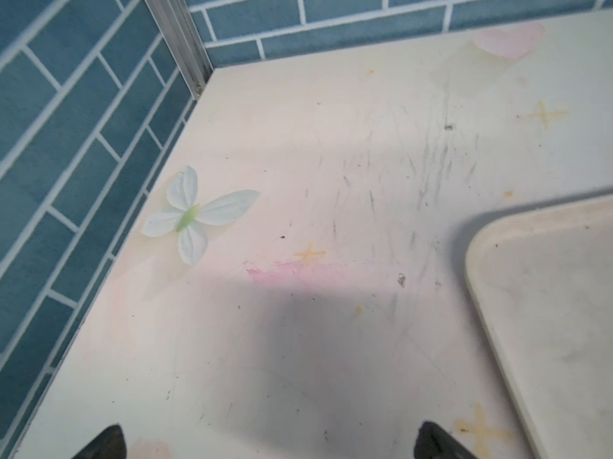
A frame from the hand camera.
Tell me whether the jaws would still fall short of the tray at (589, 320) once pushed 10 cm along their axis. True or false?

false

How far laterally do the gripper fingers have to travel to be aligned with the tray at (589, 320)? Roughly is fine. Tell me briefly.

The off-center distance of the tray at (589, 320) from the gripper centerline is 17 cm right.

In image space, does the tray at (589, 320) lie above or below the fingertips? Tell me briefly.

In the image, the tray at (589, 320) is above the fingertips.

